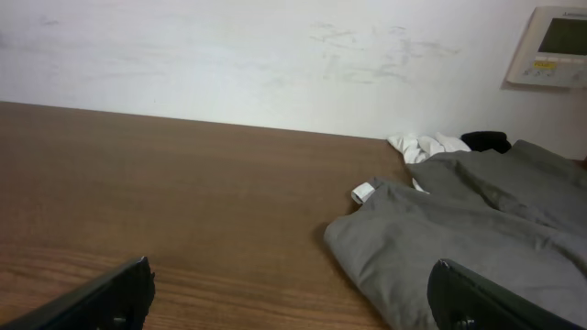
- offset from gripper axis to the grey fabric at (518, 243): Right by 234 millimeters and down by 129 millimeters.
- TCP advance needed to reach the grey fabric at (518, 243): 173 millimeters.
